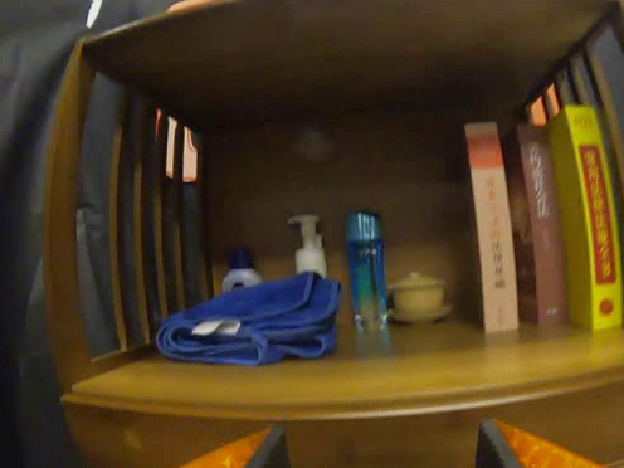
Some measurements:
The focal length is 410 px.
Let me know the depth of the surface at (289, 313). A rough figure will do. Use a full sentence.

From the viewpoint of this photo, the surface at (289, 313) is 17in away.

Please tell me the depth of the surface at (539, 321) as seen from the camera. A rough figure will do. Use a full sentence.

From the lens, the surface at (539, 321) is about 17in away.

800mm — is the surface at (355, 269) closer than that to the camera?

Yep.

